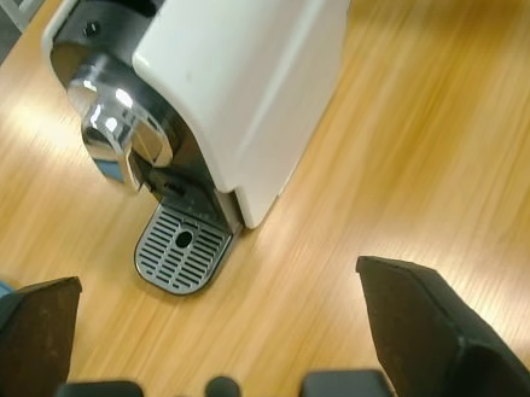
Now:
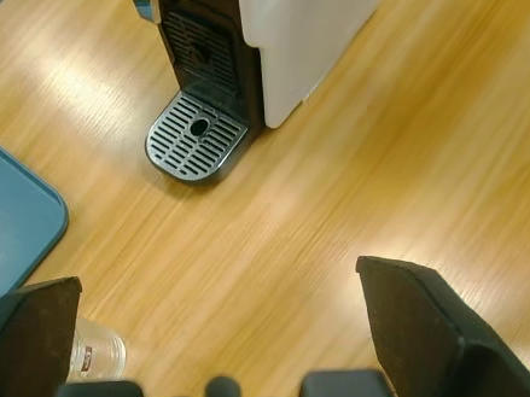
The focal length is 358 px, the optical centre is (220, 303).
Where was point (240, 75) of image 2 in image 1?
[218, 205]
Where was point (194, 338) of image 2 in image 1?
out of view
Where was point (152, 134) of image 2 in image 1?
[140, 251]
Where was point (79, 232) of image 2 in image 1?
[84, 346]
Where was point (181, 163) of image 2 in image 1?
[172, 277]
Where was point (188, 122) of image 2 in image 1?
[173, 235]
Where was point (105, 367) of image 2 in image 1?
out of view
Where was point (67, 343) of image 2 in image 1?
on the gripper
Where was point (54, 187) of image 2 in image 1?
hidden
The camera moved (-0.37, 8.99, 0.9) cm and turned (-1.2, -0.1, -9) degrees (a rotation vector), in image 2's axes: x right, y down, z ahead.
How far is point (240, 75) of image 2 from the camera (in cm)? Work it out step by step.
In image 1: (218, 205)
Lens distortion: small
Without the rotation = (218, 205) rotated by (1.2, 0.1, 9) degrees = (235, 198)
Parallax in y = 198 - 75 = 123 px
Pixels from centre = 198 - 303 = -105 px
Depth = (focal length * move down - pixels from centre * move ahead) / parallax = (358 * 8.99 - (-105) * 0.9) / 123 = (3218.42 - (-94.5)) / 123 = 3312.92 / 123 = 26.9 cm
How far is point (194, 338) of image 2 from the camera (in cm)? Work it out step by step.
In image 1: out of view, so can't triangulate
Depth ~ 31.8 cm
